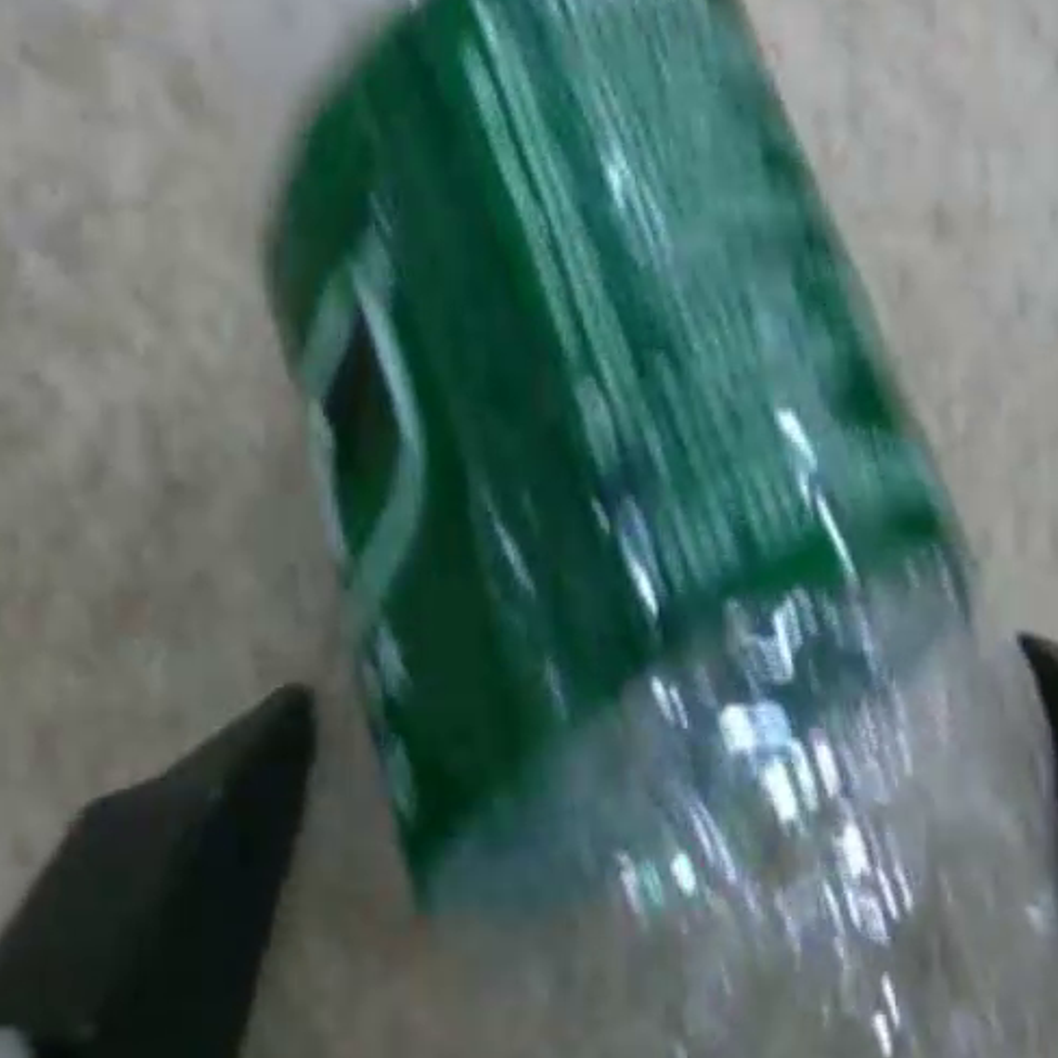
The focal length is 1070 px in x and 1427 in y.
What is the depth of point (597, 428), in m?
0.09
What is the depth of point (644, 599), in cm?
8.8
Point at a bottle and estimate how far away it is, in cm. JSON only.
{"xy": [551, 202], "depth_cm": 9.3}
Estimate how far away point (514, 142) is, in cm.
9.4
